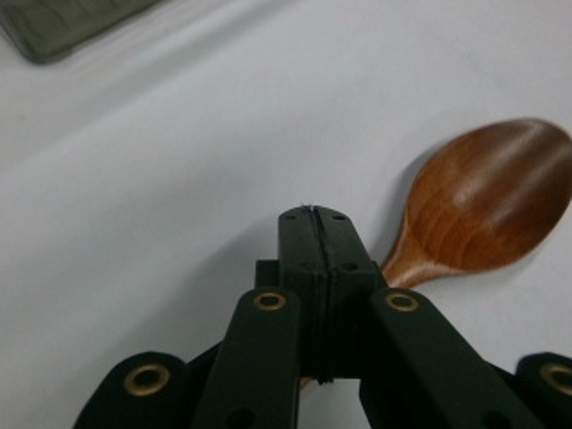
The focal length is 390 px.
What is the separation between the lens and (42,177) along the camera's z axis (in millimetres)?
126

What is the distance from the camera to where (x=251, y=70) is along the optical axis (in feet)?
0.498

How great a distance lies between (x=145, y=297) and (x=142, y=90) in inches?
3.07

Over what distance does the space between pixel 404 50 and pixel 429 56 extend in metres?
0.011

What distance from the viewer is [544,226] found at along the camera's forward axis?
0.402ft

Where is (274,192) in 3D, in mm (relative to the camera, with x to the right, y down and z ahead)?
(-4, -8, 132)

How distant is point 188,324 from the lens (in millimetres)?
113

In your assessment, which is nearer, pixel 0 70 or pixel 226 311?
pixel 226 311

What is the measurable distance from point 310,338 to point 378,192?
7.2 centimetres

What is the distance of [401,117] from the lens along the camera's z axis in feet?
0.491

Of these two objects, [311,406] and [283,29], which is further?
[283,29]

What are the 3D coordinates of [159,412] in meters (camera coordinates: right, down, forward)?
(-0.017, 0.026, 0.050)

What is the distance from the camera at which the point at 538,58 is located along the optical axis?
0.169 m

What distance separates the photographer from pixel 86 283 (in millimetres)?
115

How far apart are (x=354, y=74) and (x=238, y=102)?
0.049 metres

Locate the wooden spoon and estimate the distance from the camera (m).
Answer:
(483, 202), 0.116 m

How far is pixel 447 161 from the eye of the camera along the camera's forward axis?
0.407 ft

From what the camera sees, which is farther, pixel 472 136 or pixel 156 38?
pixel 156 38
